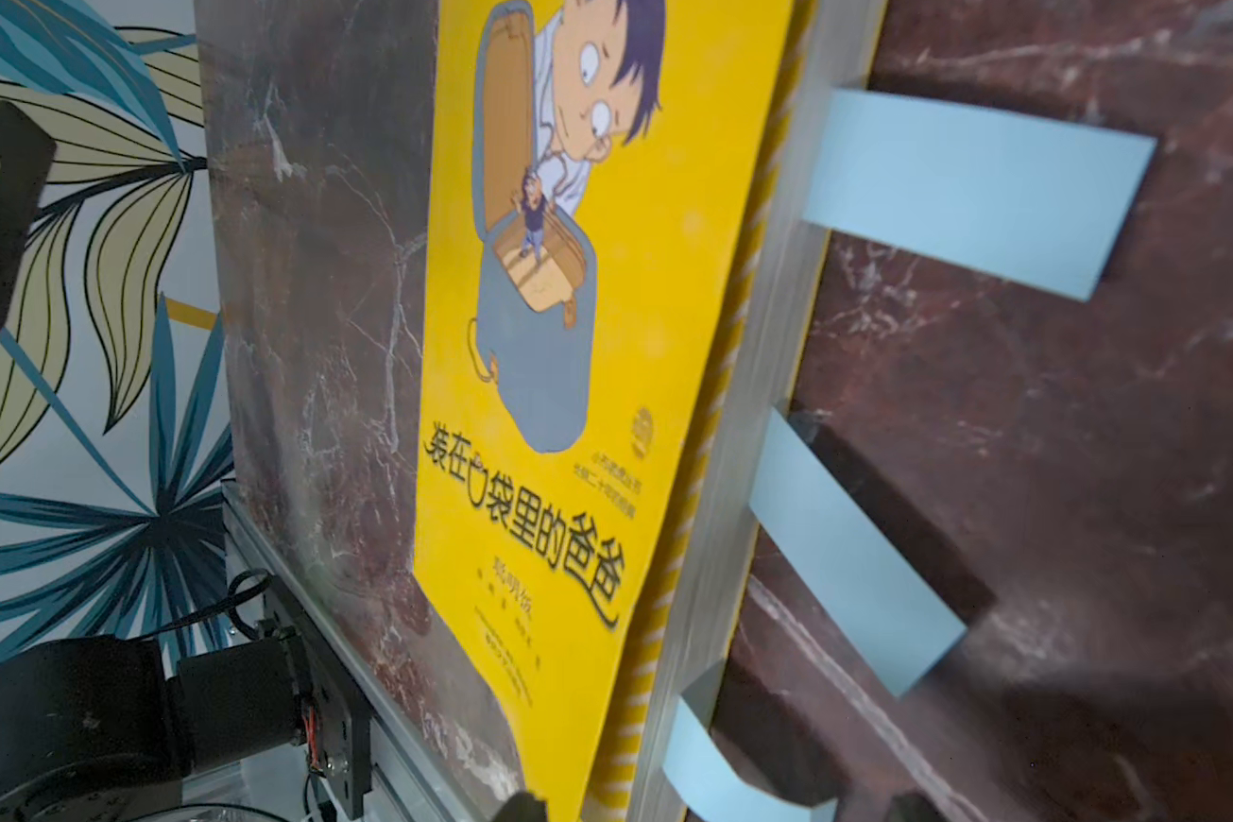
How far away does the book located at x=648, y=40 sit from the point where this was shot?
Answer:
about 11.8 cm
The length of the light blue paper sticky note located at x=988, y=190 is what?
Answer:
about 4.7 cm
What's the range from the camera to the light blue paper sticky note located at x=988, y=190?
Answer:
about 9.4 cm
